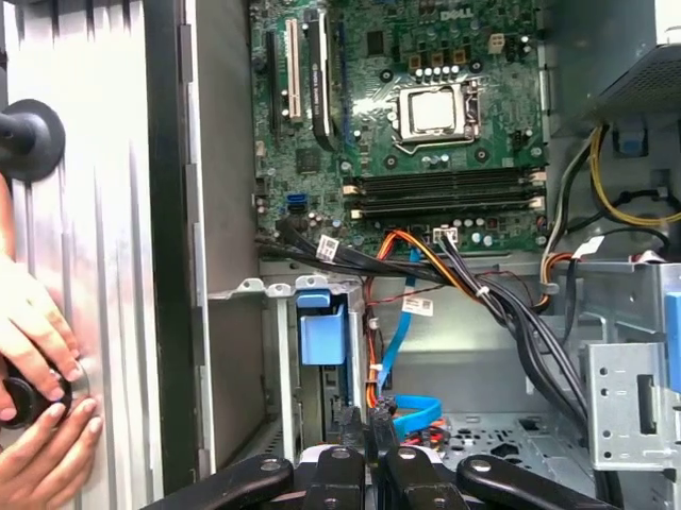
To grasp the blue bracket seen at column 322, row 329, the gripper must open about 2.4 centimetres.
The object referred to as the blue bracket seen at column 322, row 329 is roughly 4.1 centimetres long.
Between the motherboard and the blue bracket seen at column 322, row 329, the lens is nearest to the blue bracket.
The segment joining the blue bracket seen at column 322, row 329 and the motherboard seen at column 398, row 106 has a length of 22.0 centimetres.
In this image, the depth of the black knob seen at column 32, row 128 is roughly 41.7 centimetres.
